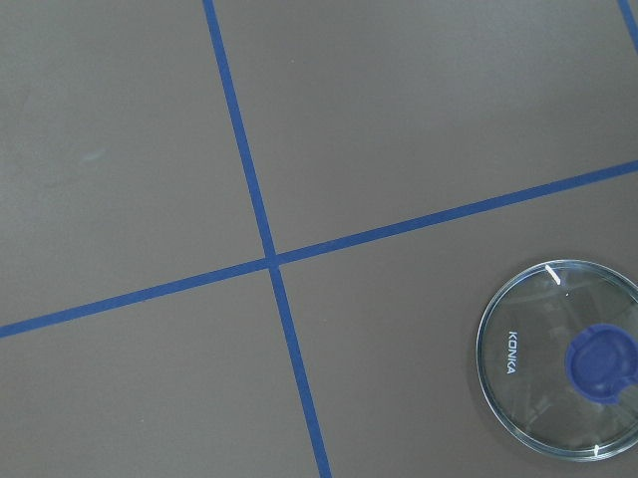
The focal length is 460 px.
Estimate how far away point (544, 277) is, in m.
0.427
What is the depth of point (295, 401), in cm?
41.7
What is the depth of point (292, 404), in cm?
41.7
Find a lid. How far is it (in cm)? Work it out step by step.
Location: (556, 343)
Edges: (557, 260), (557, 455)
Span in pixels = 455 − 260 = 195 px
Real span ≈ 17.2 cm
Depth = focal length × real span ÷ span in pixels = 460 × 17.2 ÷ 195 = 40.6 cm
